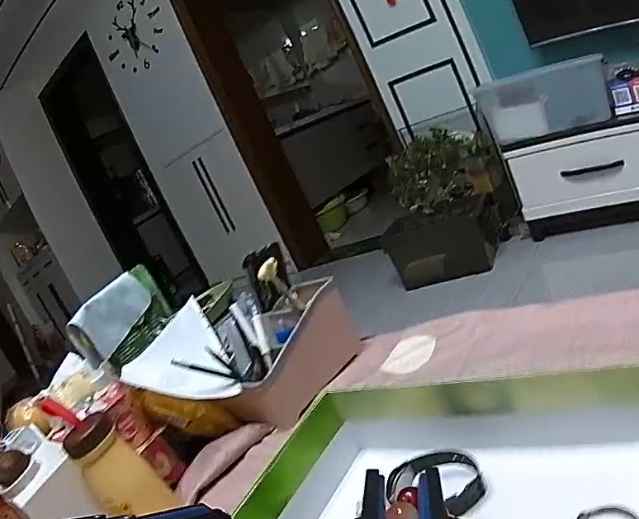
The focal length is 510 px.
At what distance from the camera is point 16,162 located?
335.9cm

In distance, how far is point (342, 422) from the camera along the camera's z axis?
1.425 ft

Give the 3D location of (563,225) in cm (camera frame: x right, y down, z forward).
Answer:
(90.6, -15.4, 176.3)

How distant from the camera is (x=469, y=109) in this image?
2.034 metres

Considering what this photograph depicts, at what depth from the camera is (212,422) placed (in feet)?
1.889

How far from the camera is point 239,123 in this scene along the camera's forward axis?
2.764 m

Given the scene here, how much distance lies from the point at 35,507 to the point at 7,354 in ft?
16.483

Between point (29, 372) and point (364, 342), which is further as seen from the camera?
point (29, 372)

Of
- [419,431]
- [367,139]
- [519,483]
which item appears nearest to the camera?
[519,483]

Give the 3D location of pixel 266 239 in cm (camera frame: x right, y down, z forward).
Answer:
(-31.7, -12.2, 302.4)

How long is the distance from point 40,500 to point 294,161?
293.7 cm

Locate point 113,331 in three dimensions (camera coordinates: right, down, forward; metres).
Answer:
(-0.309, 0.094, 0.708)

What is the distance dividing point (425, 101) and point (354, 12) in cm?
52.6

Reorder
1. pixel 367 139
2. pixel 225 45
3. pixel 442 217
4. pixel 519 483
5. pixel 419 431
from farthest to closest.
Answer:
pixel 367 139
pixel 225 45
pixel 442 217
pixel 419 431
pixel 519 483

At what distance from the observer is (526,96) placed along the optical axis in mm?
1626

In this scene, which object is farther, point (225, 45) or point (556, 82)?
point (225, 45)

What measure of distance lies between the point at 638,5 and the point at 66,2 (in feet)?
10.453

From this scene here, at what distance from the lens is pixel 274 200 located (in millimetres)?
2896

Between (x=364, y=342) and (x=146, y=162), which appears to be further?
(x=146, y=162)

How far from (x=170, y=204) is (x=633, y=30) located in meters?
2.813

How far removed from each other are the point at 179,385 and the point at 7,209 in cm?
417.8

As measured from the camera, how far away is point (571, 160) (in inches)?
63.23

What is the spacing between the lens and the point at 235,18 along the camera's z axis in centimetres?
408.7
